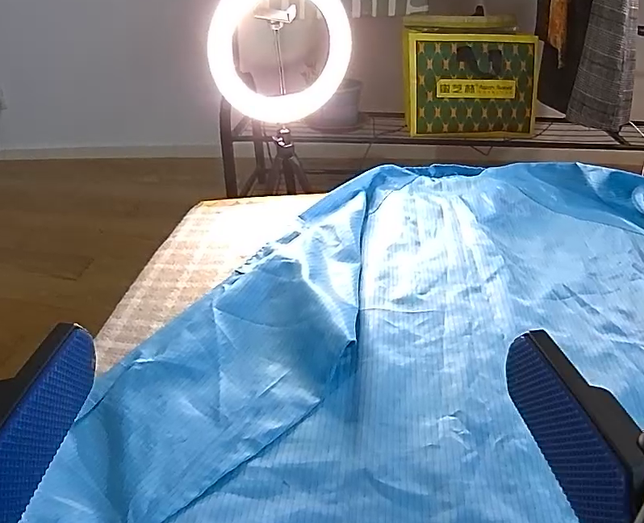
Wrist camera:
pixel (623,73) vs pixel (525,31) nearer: Pixel (623,73).
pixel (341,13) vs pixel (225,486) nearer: Pixel (225,486).
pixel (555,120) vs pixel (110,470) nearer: Pixel (110,470).
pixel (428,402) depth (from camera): 40.6 centimeters.
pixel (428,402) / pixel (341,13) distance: 66.6 centimeters.
